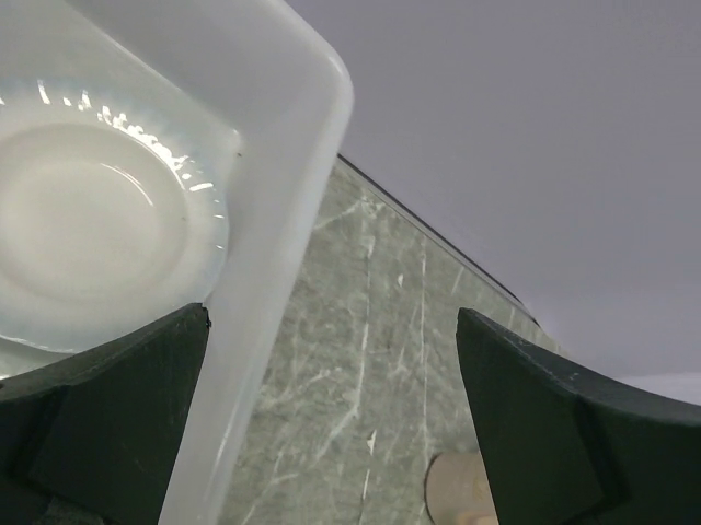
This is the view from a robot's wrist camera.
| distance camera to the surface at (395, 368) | 49.8cm |
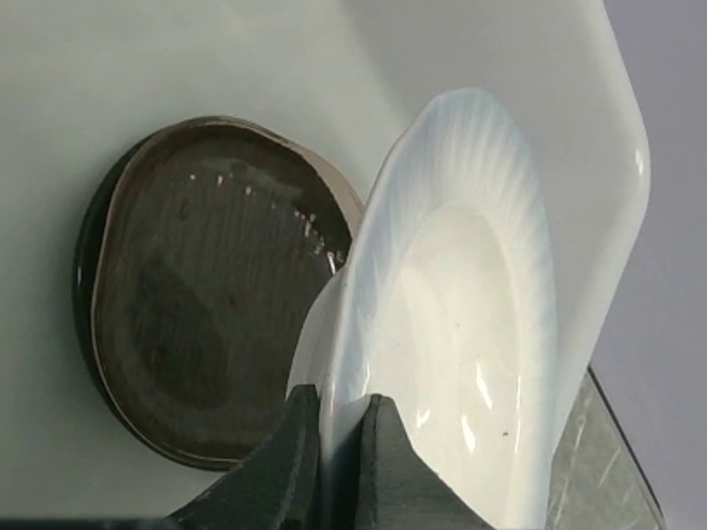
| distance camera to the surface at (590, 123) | 36.2cm |
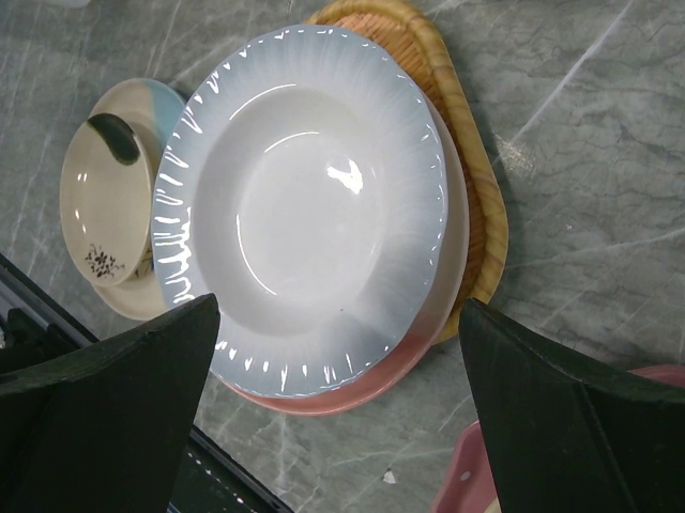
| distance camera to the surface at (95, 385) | 8.0cm |
